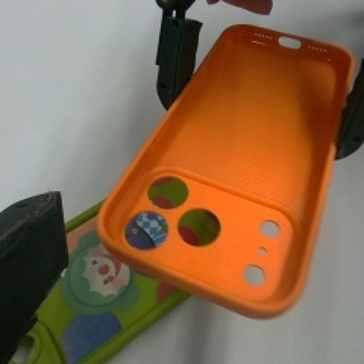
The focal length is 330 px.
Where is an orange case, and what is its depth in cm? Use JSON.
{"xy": [240, 152], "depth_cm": 15.1}
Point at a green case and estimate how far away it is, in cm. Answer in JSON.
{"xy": [105, 304], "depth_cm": 17.1}
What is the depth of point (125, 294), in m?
0.174
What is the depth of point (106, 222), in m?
0.124
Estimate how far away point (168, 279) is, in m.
0.116
